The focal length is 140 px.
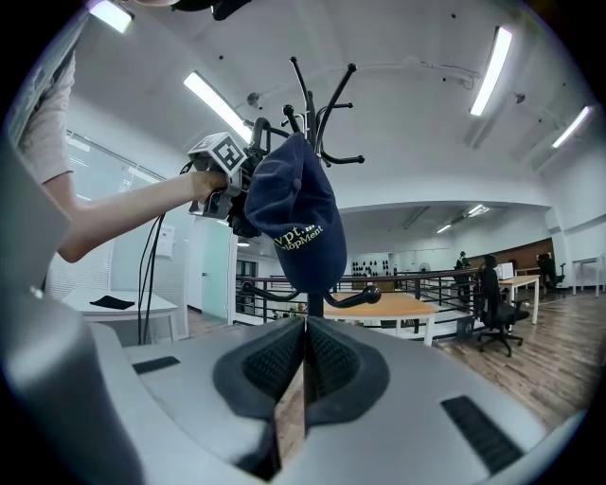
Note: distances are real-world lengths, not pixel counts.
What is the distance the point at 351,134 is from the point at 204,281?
14.205 ft

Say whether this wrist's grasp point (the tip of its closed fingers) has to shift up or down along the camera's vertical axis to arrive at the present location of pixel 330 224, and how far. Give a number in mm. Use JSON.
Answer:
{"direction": "up", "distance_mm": 82}

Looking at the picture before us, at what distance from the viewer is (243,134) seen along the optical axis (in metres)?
1.659

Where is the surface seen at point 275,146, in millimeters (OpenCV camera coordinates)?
(-526, -1731, 2238)

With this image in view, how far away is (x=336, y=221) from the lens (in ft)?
0.734

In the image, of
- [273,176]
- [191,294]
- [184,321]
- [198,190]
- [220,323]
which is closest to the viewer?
[273,176]

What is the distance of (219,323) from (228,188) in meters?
3.488

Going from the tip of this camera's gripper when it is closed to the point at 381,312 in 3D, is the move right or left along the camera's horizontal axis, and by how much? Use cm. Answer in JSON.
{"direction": "right", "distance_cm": 69.9}

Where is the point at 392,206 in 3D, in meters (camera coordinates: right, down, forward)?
(1.521, -0.647, 2.208)

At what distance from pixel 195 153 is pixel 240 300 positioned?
4178 millimetres

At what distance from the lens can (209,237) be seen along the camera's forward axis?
3.083 metres

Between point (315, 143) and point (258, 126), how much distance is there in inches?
6.73

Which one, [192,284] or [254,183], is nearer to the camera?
[254,183]

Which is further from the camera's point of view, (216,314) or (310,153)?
(216,314)

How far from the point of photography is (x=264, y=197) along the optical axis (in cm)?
18.5

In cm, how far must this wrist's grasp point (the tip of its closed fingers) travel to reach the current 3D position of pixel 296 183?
16.1

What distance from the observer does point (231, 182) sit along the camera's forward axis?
24.1 cm

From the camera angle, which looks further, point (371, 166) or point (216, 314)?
point (216, 314)

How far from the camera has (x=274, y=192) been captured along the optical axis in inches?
7.29

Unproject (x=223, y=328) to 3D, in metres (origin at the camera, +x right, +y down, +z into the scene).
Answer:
(-1.634, 1.721, 2.424)

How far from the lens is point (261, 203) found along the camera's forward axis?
0.184 meters

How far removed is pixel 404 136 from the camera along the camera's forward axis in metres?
1.765

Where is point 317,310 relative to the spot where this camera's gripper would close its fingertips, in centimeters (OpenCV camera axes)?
(3.3, 7.9, 15.9)

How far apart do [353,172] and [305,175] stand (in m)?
2.644

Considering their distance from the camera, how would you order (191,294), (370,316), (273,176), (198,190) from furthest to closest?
(191,294) → (370,316) → (198,190) → (273,176)

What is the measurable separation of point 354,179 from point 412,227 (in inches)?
123.70

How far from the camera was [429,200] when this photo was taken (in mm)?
1907
